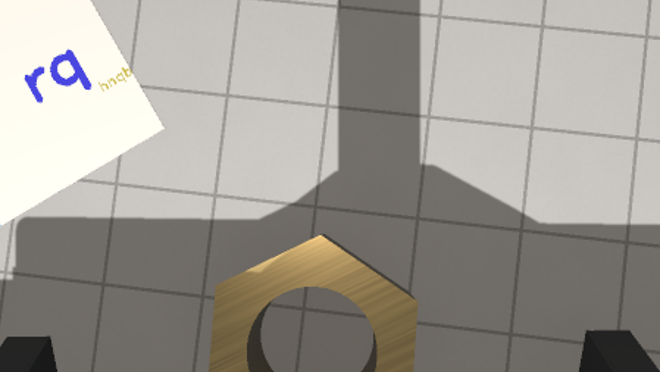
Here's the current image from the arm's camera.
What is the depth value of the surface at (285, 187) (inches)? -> 5.9 inches
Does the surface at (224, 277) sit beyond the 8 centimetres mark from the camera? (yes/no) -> yes
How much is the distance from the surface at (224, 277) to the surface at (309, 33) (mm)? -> 58 millimetres
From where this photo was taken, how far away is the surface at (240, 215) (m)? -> 0.149 metres
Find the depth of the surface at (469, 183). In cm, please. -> 14.8 centimetres
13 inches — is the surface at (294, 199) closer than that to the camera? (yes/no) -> yes
